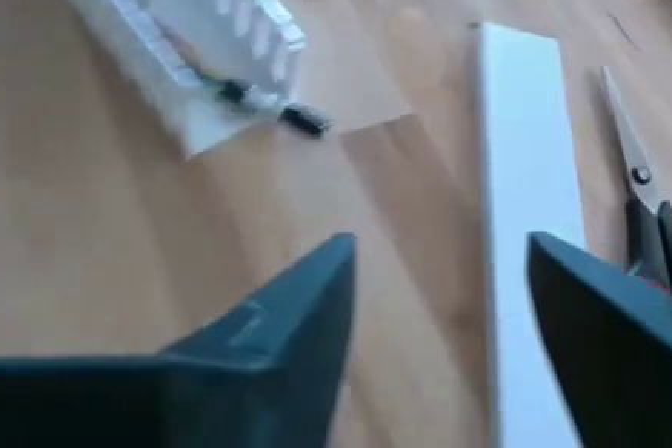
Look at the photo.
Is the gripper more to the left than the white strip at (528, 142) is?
yes
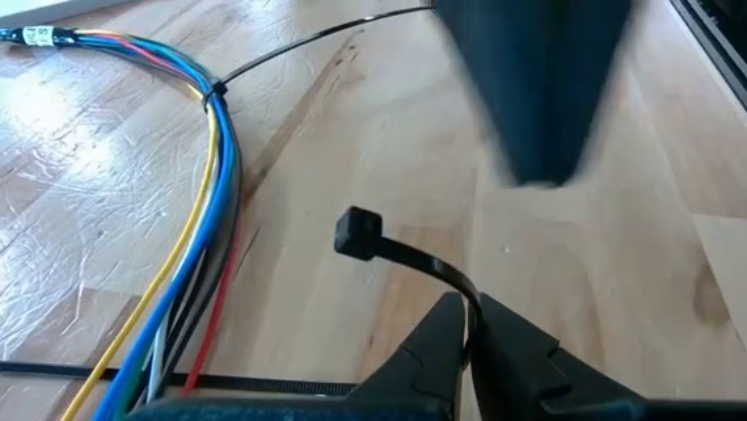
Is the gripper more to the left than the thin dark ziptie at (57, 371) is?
no
